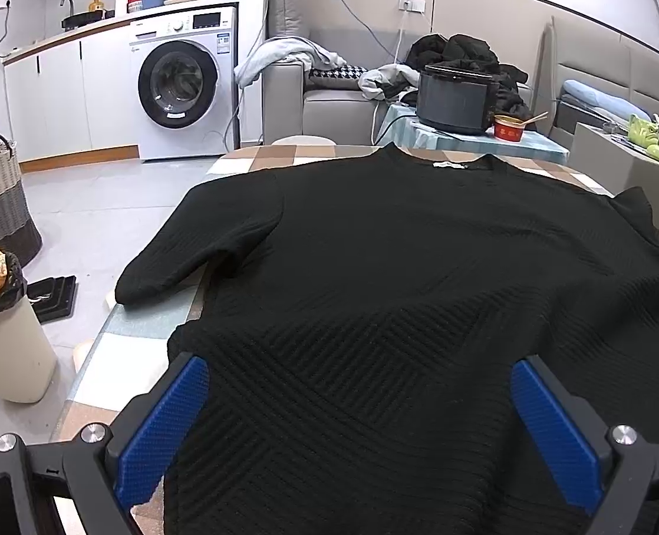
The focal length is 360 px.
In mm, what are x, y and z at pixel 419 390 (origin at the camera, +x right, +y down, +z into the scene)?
(58, 81, 224)

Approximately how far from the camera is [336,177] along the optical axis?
488 millimetres

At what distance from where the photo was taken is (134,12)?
159.7 centimetres

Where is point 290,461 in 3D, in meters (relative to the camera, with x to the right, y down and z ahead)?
(-0.024, 0.110, 0.186)

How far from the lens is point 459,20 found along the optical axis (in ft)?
7.39

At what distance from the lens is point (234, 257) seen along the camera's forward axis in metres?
0.33

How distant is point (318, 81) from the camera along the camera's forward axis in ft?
5.97

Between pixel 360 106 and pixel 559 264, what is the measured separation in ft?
5.29

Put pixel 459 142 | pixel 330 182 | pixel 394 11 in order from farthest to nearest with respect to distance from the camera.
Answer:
1. pixel 394 11
2. pixel 459 142
3. pixel 330 182

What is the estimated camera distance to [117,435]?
0.07 m

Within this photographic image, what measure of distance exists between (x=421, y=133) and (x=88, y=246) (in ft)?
4.64

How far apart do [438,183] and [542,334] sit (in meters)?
0.31

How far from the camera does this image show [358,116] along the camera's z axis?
1.75 meters

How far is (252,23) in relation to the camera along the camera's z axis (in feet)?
5.58

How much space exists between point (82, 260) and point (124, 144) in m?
1.27

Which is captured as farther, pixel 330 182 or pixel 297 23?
pixel 297 23

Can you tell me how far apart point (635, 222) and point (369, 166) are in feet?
1.36

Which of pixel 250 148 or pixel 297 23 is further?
pixel 297 23

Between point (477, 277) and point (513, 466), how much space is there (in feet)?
0.59

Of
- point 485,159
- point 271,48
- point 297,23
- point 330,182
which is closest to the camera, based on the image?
point 330,182

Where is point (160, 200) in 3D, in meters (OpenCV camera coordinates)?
(-0.842, -0.323, 1.652)

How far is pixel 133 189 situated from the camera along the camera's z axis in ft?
5.80

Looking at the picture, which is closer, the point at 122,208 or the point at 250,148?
the point at 250,148
